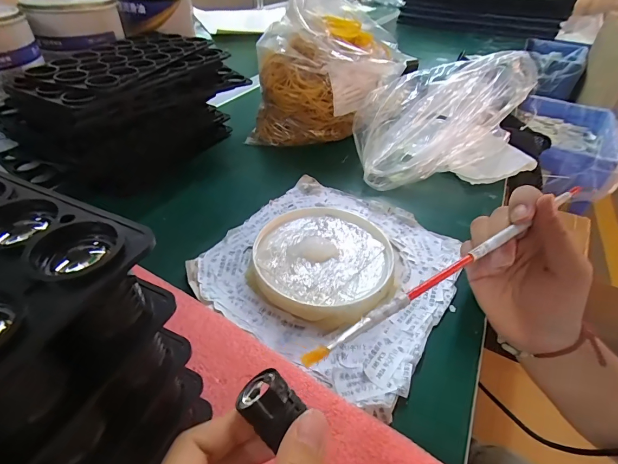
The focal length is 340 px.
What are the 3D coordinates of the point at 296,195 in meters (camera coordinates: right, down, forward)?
(-0.014, -0.040, 0.382)

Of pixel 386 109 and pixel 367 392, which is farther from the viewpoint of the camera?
pixel 386 109

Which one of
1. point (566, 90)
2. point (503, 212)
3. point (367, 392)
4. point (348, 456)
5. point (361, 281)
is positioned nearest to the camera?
point (348, 456)

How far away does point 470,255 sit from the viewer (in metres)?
0.205

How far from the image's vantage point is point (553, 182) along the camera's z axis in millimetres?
1187

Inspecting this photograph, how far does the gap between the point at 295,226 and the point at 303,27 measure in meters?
0.243

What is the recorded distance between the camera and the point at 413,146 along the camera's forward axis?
46.7 cm

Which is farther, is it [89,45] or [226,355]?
[89,45]

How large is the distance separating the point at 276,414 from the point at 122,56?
377mm

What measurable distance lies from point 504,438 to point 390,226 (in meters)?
0.385

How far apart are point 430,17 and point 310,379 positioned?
52.91 inches

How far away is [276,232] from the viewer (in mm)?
319

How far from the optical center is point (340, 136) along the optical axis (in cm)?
47.8

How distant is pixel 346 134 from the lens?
478mm

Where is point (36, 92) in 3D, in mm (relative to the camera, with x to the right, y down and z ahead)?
(-230, -117, 290)

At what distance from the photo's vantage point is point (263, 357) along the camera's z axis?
0.749 ft

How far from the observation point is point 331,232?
1.059ft

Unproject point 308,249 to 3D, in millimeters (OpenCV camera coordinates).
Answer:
(-1, 15, 304)

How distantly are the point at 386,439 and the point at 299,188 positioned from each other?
0.261 metres

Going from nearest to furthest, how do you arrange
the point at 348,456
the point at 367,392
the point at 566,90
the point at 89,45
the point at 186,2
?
the point at 348,456, the point at 367,392, the point at 89,45, the point at 186,2, the point at 566,90

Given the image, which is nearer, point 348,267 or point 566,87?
point 348,267

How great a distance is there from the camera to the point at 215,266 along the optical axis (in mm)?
300

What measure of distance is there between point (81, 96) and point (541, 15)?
1301 millimetres
